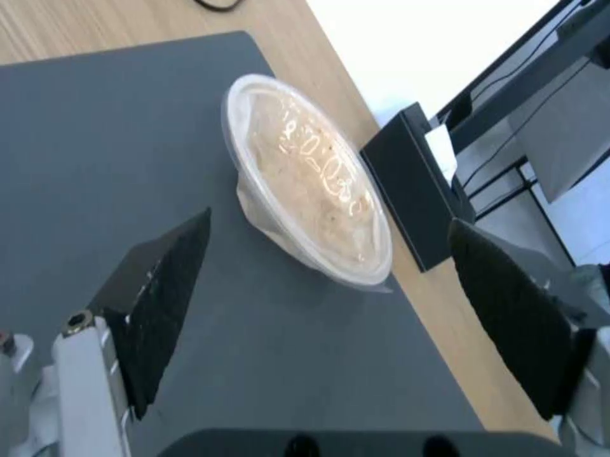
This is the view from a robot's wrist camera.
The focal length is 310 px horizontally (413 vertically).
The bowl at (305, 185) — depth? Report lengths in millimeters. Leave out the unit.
346

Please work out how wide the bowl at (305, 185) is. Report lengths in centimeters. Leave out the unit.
14.7

